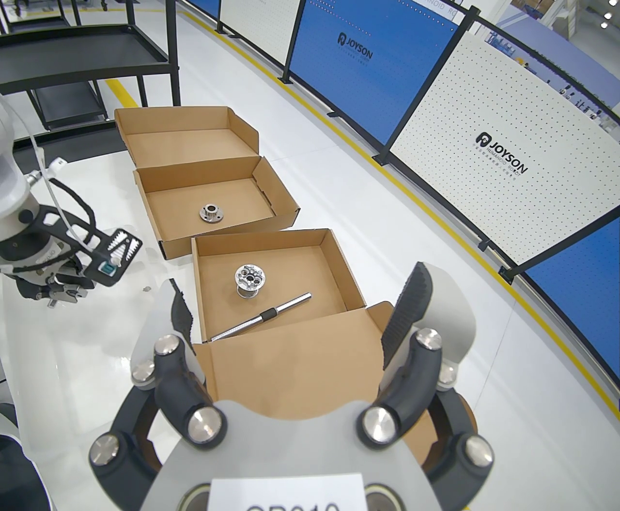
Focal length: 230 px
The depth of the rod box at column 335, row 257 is 0.549 m.
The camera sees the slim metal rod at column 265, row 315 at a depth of 0.454 m.
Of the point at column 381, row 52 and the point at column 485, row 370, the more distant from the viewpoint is the point at column 381, row 52.
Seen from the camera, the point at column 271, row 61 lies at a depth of 2.258 m.
